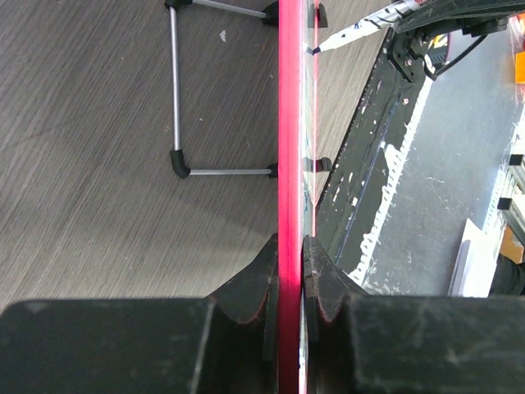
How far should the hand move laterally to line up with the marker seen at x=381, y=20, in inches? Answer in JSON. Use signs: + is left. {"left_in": -2.1}
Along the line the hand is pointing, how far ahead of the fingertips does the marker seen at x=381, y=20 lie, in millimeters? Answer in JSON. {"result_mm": 134}
